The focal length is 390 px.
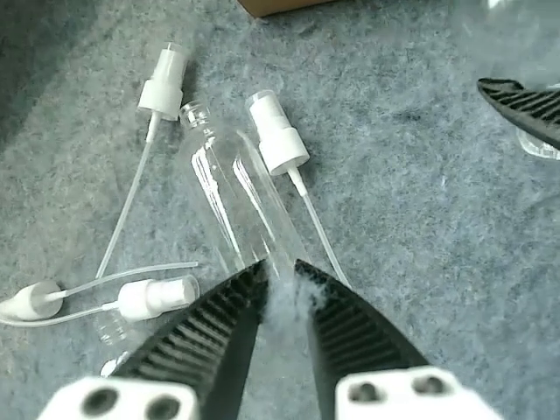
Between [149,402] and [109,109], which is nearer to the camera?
[149,402]

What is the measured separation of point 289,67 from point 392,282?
5.04 inches

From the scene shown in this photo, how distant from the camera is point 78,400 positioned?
7.2 cm

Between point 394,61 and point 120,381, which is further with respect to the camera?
point 394,61

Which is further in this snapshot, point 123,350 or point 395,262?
point 123,350

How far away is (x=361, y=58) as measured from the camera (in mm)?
208

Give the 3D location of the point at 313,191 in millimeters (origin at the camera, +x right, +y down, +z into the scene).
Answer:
(19, -10, 214)

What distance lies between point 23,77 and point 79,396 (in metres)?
0.277

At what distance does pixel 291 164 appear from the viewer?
204mm

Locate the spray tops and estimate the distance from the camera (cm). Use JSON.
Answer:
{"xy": [278, 144], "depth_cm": 20.0}

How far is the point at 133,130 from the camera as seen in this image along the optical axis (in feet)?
0.813

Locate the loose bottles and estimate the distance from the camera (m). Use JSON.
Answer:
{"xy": [232, 197], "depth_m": 0.228}

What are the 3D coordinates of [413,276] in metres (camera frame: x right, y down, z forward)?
(0.067, 0.034, 0.198)

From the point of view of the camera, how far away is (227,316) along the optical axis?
4.05 inches

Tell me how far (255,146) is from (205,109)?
0.039 metres

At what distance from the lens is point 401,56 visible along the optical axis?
202 mm

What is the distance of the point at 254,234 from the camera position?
8.79 inches

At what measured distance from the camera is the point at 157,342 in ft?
0.305

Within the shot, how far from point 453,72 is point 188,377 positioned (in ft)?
0.604
